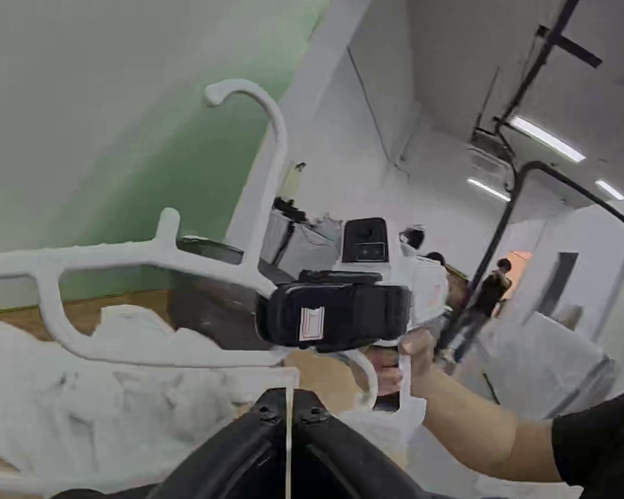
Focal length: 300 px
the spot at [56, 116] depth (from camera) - 12.4 in
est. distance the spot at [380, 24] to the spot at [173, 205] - 187.9 in
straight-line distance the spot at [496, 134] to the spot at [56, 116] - 237.3 in
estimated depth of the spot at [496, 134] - 183.4 in
